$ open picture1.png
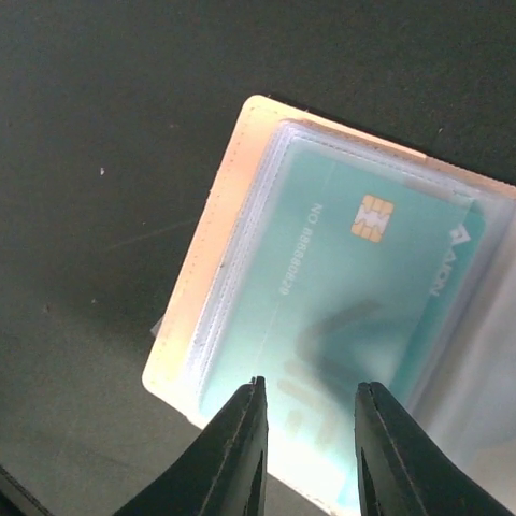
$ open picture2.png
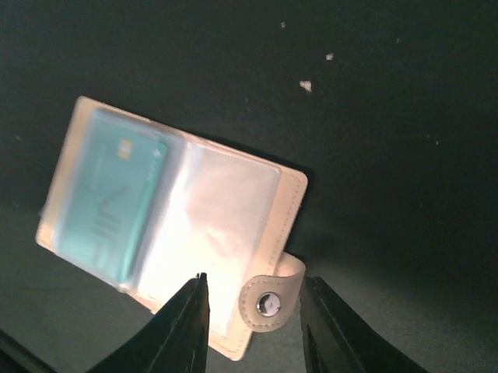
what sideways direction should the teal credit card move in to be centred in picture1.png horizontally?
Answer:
left
